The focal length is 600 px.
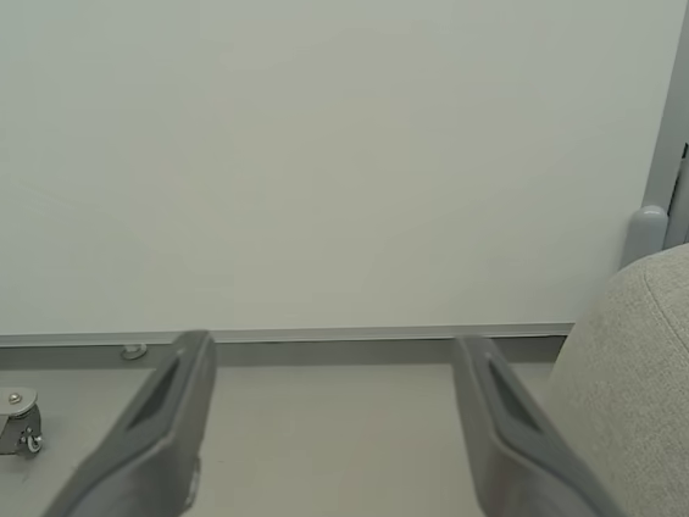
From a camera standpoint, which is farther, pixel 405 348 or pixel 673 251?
pixel 405 348

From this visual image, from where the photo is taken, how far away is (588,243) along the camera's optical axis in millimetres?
699

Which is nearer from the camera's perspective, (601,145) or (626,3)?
(626,3)

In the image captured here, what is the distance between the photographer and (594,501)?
0.239 feet

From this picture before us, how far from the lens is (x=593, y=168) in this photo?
656 millimetres

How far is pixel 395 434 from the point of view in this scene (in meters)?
0.713

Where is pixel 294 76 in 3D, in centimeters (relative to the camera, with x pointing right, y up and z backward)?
(-5.1, 18.3, -61.6)

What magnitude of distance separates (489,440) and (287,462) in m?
0.643

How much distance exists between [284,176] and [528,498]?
613mm

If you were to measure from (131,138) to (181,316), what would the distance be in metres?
0.241

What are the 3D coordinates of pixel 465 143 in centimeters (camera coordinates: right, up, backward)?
(12.6, 12.0, -64.6)

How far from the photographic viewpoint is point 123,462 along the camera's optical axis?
0.077 metres

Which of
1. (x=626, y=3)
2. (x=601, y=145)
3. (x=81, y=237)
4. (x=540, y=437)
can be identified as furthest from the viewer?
(x=81, y=237)

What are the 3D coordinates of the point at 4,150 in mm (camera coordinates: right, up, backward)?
(-385, 122, -660)

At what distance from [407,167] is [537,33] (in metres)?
0.177

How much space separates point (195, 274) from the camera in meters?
0.739

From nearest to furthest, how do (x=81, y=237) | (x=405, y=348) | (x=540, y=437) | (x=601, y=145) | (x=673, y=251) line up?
(x=540, y=437) < (x=673, y=251) < (x=601, y=145) < (x=81, y=237) < (x=405, y=348)

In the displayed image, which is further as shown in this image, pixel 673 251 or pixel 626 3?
pixel 626 3

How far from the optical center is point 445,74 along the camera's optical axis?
0.612 m

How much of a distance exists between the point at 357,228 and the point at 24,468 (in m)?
0.502

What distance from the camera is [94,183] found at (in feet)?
2.230

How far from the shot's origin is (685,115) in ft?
2.061

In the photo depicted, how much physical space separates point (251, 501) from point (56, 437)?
11.41 inches
